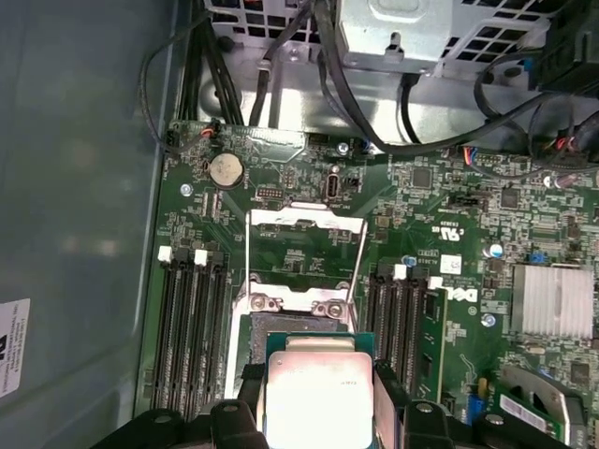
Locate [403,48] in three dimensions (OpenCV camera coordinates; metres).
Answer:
(0.045, -0.076, 0.156)

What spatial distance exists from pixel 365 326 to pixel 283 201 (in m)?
0.092

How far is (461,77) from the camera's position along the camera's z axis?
0.849 ft

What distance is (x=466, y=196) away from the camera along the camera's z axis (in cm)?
23.4

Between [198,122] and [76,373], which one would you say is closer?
[76,373]

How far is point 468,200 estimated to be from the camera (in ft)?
0.749

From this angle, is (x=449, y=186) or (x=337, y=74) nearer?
(x=337, y=74)

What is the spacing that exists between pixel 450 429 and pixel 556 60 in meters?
0.176

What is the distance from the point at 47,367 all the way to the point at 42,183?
6.8 cm

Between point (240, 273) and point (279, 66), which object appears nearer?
point (240, 273)

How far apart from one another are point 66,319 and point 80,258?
0.025m

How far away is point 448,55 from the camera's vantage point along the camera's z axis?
0.243 meters

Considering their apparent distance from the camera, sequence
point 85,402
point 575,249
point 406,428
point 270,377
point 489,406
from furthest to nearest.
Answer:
point 575,249, point 489,406, point 85,402, point 270,377, point 406,428

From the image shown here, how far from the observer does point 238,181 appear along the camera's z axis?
0.227 metres

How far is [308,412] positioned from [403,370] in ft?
0.338

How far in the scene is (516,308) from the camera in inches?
8.94

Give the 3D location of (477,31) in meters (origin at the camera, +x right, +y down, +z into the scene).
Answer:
(0.106, -0.116, 0.216)

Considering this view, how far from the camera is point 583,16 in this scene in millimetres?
170

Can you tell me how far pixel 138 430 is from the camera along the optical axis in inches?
3.84

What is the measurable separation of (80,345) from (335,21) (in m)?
0.180

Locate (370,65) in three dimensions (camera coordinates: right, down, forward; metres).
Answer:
(0.032, -0.073, 0.165)

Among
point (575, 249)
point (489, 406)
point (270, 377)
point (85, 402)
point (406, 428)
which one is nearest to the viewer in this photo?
point (406, 428)

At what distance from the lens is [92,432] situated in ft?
0.585
